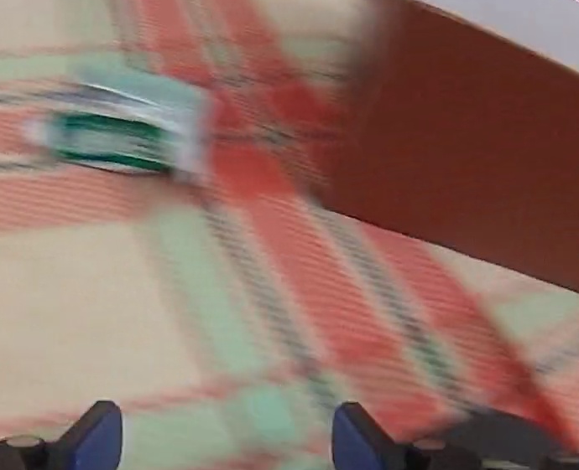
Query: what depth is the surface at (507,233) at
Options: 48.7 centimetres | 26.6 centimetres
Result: 26.6 centimetres
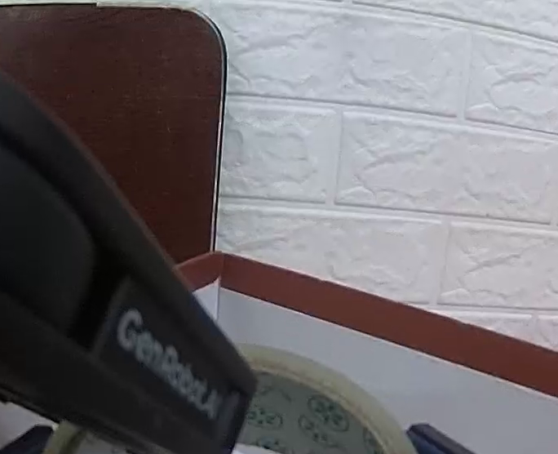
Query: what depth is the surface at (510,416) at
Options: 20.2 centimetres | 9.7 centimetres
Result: 20.2 centimetres
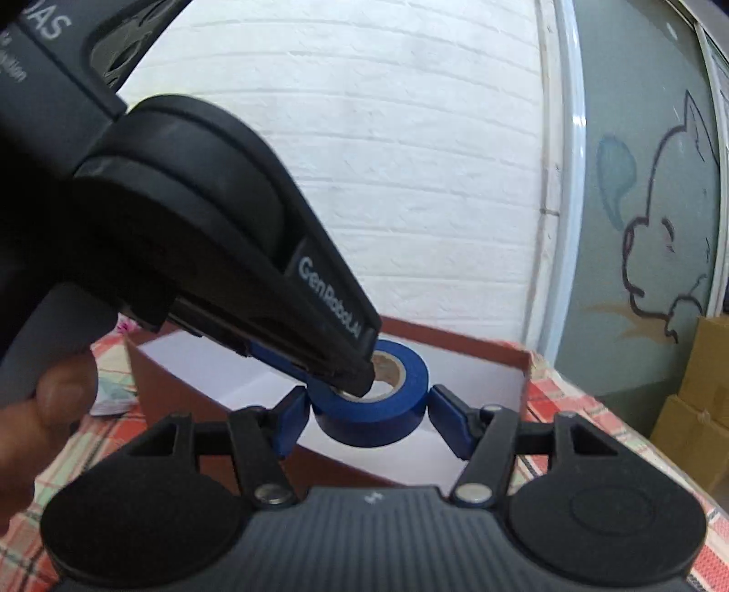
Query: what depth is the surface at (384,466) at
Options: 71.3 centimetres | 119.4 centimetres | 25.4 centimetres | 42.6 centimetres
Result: 25.4 centimetres
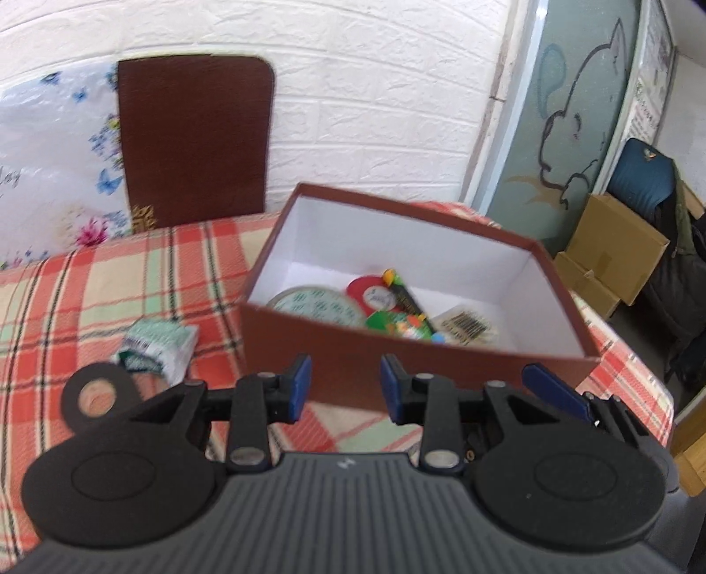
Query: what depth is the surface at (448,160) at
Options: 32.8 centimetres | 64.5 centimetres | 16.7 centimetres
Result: 64.5 centimetres
